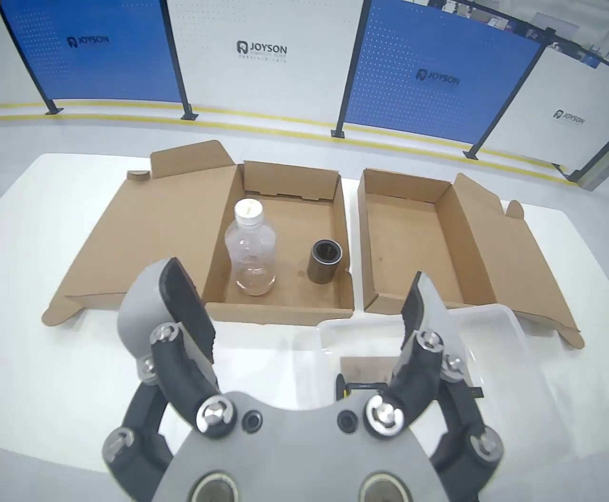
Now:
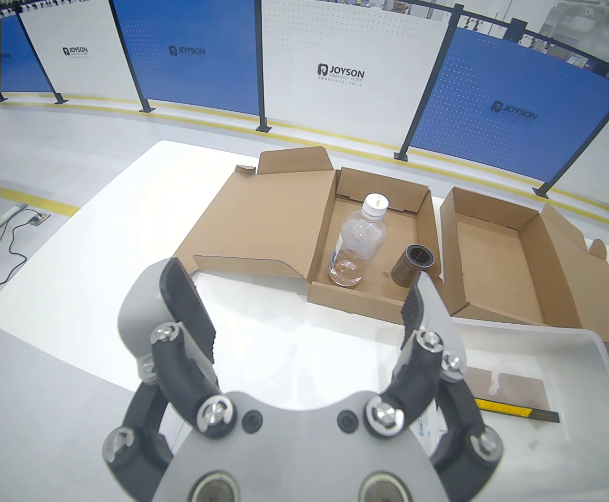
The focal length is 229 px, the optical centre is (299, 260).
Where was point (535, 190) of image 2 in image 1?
[465, 153]
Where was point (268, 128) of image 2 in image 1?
[195, 115]
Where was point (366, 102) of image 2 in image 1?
[294, 80]
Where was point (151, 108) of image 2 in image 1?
[58, 109]
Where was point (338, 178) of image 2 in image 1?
[242, 173]
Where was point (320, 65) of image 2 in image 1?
[239, 43]
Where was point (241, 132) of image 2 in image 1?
[165, 123]
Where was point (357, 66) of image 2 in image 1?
[278, 42]
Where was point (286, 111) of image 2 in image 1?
[210, 95]
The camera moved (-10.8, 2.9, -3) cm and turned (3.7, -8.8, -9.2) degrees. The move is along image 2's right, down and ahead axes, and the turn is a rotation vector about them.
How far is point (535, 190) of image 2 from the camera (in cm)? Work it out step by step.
Same point in image 1: (465, 153)
Lens distortion: too large to triangulate
Depth by eye ~ 205.8 cm
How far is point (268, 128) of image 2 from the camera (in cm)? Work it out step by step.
Same point in image 1: (195, 115)
Lens distortion: small
Corrected for the turn = (195, 115) rotated by (-3.7, 8.8, 9.2) degrees = (259, 130)
Disparity in x = 259 - 268 = -9 px, too small to triangulate
Depth by eye ~ 236.6 cm
